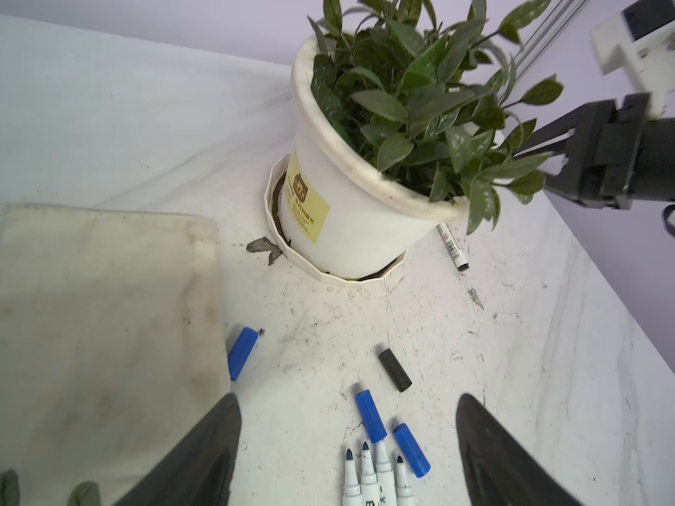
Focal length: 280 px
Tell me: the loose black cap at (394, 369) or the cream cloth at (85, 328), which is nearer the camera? the cream cloth
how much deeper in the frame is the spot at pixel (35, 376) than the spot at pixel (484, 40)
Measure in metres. ~0.026 metres
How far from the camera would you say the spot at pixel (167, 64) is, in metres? ~0.328 metres
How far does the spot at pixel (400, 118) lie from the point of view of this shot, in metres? ~0.129 metres
